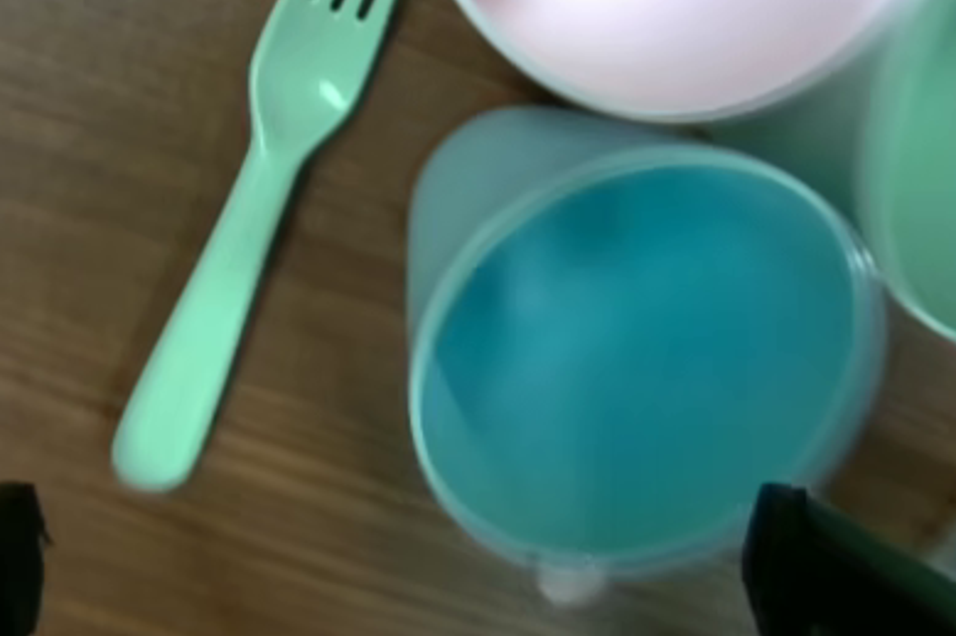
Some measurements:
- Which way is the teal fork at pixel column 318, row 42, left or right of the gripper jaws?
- Confirmed: left.
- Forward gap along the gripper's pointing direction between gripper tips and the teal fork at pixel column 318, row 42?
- The teal fork at pixel column 318, row 42: 0.109 m.
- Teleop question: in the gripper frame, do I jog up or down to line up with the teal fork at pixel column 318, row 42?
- Move up.
